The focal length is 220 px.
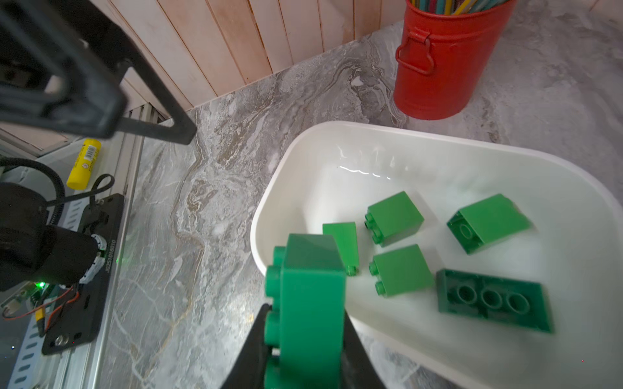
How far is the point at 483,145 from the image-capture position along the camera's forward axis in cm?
17.8

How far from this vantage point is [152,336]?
24.6 cm

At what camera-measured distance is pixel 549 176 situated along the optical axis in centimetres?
16.5

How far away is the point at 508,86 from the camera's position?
0.893 ft

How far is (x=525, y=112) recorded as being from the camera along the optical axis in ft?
0.824

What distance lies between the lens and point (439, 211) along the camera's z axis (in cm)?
22.3

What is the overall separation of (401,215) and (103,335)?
1.189 ft

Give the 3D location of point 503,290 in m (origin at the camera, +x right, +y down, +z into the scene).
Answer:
(0.158, 0.071, 0.167)

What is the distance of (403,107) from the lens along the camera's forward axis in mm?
287

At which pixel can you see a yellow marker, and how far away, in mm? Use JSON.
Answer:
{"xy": [84, 163], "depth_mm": 393}

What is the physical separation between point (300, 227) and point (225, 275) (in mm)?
102

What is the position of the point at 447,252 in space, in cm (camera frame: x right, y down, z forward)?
(14.2, 5.5, 20.5)

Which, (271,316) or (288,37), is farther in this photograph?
(288,37)

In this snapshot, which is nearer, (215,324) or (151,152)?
(215,324)

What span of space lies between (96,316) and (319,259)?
1.131ft

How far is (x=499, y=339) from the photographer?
6.58 inches

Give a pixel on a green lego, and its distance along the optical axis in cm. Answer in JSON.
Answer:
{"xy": [310, 296], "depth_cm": 6.3}

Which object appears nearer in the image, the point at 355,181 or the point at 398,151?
the point at 398,151

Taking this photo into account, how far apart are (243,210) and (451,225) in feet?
0.769
